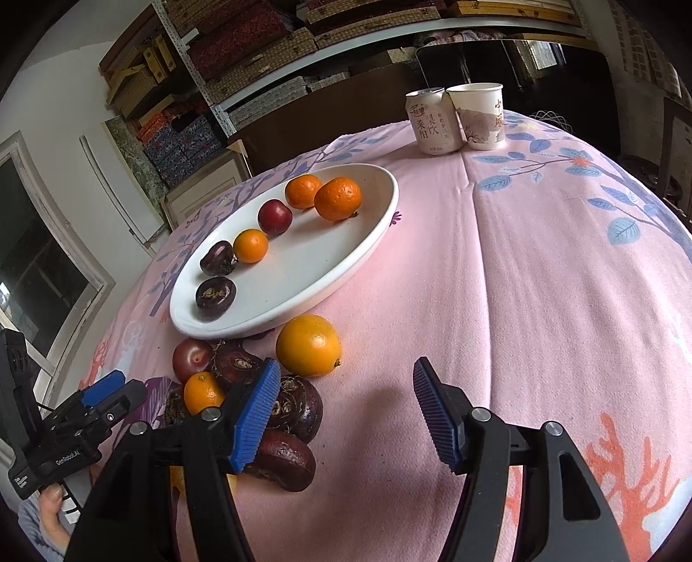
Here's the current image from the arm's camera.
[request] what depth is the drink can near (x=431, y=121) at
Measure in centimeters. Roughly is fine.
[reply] 27
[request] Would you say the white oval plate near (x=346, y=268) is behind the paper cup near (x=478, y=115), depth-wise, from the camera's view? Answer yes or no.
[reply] no
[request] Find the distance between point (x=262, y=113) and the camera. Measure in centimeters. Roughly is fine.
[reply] 99
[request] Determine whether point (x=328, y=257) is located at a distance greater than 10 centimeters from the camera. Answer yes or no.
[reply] yes
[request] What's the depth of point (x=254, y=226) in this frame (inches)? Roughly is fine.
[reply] 13
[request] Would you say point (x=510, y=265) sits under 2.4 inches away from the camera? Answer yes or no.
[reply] no
